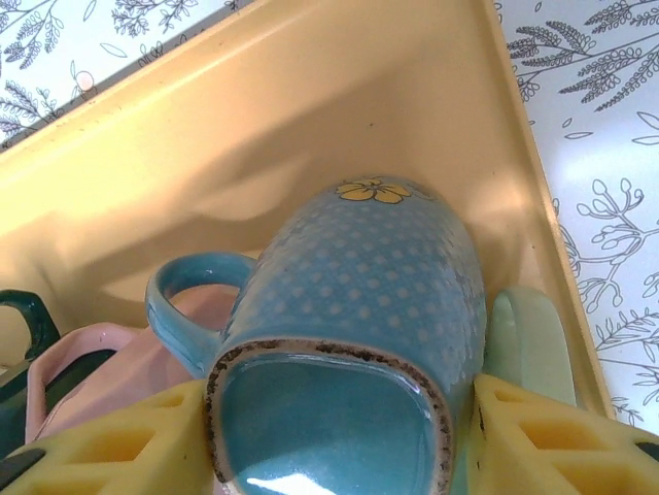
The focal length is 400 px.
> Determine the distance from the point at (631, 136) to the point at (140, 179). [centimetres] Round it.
20 cm
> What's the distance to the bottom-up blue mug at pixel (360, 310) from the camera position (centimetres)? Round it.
8 cm
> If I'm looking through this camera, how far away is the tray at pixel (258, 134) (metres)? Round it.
0.17 m
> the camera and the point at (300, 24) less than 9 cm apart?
no
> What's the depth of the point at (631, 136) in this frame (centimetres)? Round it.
14 cm
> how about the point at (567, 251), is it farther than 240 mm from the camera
no
